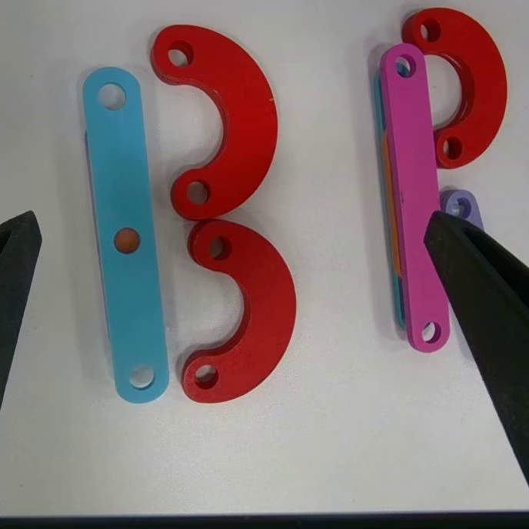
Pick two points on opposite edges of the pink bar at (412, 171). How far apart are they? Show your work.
Real span ~ 13.0 cm
Edge pixels: (400, 45), (431, 350)
Apparent span = sqrt((431 - 400)**2 + (350 - 45)**2) = 307 px
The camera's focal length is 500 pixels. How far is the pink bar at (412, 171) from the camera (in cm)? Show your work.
Distance from the camera = focal length * real span / apparent span = 500 * 13.0 / 307 = 21.2 cm
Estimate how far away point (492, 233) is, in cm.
23.4
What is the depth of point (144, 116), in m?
0.187
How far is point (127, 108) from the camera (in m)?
0.174
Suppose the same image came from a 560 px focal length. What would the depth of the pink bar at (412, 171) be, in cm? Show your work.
Distance from the camera = focal length * real span / apparent span = 560 * 13.0 / 307 = 23.7 cm
